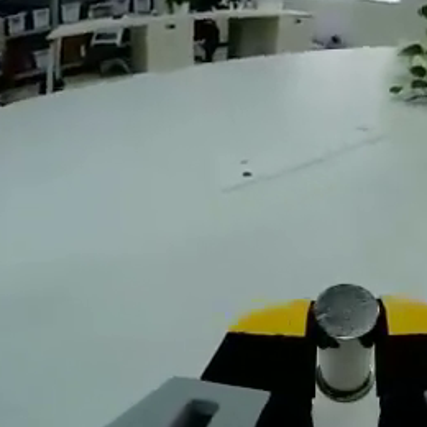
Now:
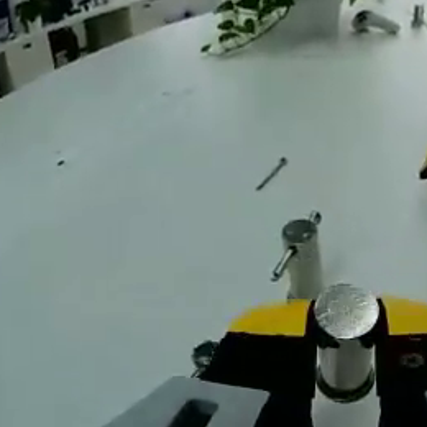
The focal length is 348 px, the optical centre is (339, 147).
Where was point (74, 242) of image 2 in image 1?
[281, 271]
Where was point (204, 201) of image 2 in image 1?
out of view
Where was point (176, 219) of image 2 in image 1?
[409, 274]
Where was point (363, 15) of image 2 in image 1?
out of view
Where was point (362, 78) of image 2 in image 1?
out of view
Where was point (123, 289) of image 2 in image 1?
hidden
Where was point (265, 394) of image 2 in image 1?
on the gripper
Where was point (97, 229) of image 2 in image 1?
[312, 263]
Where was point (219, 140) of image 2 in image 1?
out of view
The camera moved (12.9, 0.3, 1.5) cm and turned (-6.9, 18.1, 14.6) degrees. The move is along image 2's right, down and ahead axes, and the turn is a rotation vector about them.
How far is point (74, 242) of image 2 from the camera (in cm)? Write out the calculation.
In image 1: (281, 271)
Lens distortion: too large to triangulate
Estimated depth: about 23.0 cm
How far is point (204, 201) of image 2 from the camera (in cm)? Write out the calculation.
In image 1: out of view, so can't triangulate
Estimated depth: about 29.1 cm
